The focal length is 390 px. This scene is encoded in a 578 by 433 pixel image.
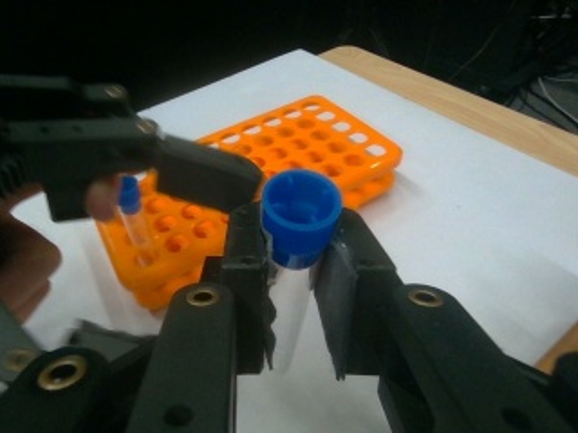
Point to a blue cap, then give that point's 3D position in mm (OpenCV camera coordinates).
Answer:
(300, 213), at (2, -1, 78)

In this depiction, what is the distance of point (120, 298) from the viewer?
11.50 inches

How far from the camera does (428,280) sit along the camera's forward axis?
30.0 cm

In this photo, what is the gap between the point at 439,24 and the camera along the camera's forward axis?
1.426 meters

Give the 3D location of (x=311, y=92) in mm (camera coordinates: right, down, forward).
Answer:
(27, -156, 500)

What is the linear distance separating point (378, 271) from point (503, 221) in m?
0.312

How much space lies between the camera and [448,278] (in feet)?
0.989

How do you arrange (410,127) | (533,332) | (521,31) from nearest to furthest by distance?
(533,332) < (410,127) < (521,31)

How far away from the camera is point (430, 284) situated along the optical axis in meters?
0.298

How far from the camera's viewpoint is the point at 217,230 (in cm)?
27.5

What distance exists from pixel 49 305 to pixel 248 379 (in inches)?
6.63

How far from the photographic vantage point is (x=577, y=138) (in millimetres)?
450

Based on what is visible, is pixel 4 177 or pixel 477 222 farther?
pixel 477 222

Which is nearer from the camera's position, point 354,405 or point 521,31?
point 354,405

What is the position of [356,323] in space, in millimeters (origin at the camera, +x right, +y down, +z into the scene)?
(13, 21, 77)

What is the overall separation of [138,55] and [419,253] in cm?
84.1

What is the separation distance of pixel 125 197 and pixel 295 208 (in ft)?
0.526

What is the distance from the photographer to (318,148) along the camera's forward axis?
337 millimetres
